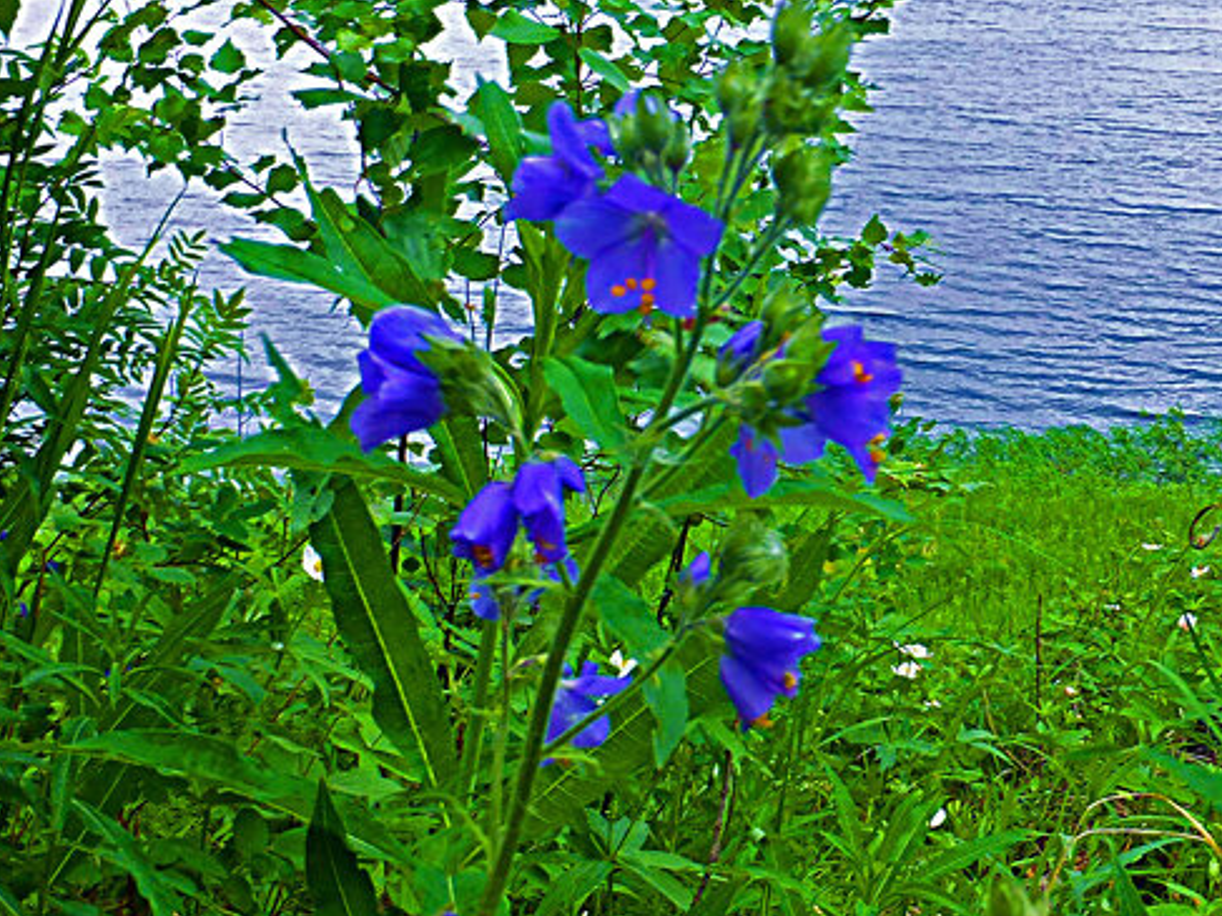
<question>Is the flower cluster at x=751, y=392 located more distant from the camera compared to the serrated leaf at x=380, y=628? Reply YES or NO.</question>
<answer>NO</answer>
